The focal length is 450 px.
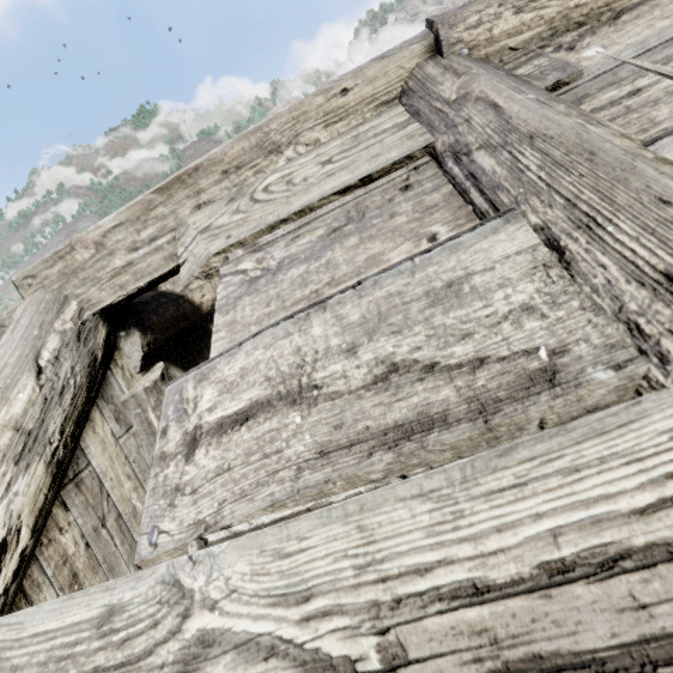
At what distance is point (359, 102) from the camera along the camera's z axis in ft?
6.73

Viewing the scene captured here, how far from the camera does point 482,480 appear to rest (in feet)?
2.60

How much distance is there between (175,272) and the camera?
264cm

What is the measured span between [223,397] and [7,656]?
0.76 meters

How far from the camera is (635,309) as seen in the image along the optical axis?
0.82 m

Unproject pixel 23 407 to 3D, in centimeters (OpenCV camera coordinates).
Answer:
(-141, 31, 199)

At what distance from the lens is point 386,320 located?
114 centimetres

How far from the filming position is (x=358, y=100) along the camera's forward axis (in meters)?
2.05

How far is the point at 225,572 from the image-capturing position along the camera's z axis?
93 cm

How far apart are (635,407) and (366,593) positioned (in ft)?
1.75

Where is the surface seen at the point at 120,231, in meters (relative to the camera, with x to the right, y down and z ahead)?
(-1.18, -0.58, 2.39)

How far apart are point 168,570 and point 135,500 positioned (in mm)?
1687

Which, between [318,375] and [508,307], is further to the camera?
[318,375]

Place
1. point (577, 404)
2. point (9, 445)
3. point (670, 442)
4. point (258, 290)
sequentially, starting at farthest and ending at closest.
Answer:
point (9, 445), point (258, 290), point (577, 404), point (670, 442)

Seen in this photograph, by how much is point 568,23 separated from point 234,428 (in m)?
1.99

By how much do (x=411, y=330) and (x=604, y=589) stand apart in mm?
601

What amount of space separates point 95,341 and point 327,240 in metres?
1.67

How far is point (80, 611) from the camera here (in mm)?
1044

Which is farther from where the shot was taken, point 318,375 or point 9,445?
point 9,445

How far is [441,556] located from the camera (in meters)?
0.75

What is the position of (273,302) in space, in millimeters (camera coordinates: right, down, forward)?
(-212, -120, 1501)

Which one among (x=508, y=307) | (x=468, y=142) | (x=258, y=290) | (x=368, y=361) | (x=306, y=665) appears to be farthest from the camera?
(x=258, y=290)

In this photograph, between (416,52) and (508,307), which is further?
(416,52)
